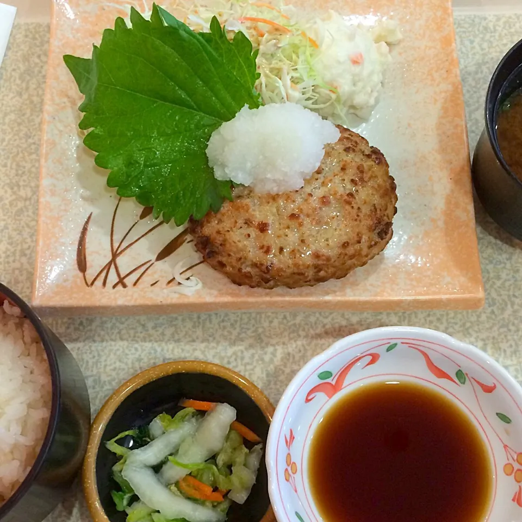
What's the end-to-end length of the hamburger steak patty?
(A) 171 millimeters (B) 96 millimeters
(B)
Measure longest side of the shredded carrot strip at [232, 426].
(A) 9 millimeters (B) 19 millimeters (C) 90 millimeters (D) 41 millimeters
(D)
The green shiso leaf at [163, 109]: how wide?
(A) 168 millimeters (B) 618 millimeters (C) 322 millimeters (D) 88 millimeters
(D)
